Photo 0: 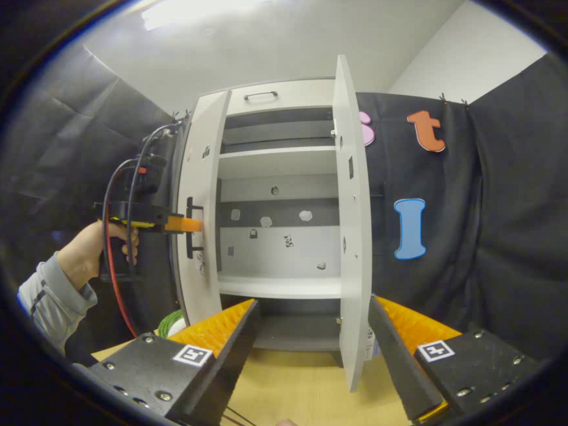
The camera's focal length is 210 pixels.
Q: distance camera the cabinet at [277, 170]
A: 0.773 m
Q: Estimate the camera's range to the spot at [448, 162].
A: 0.730 m
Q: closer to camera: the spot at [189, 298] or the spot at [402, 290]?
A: the spot at [189, 298]
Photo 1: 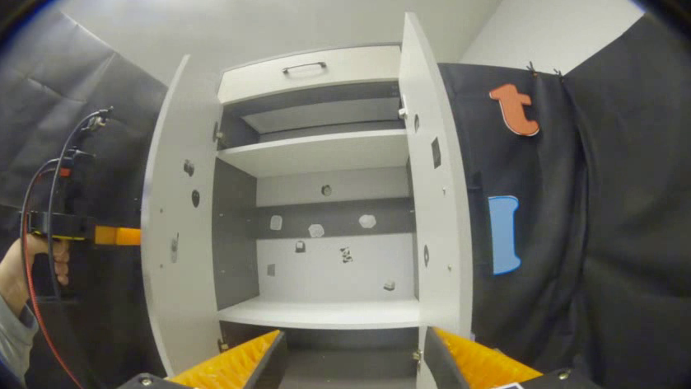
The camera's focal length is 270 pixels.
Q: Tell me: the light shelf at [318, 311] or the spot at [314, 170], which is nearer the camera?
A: the light shelf at [318, 311]
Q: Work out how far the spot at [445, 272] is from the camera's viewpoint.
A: 0.295 m
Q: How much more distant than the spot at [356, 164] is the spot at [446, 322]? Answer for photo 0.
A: 0.402 m
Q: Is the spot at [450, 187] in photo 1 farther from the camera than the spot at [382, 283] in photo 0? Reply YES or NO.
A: NO
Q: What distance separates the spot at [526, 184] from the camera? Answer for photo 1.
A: 0.780 m
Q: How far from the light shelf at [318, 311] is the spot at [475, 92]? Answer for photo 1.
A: 1.053 m
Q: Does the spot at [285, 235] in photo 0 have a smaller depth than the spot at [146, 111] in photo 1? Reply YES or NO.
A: YES
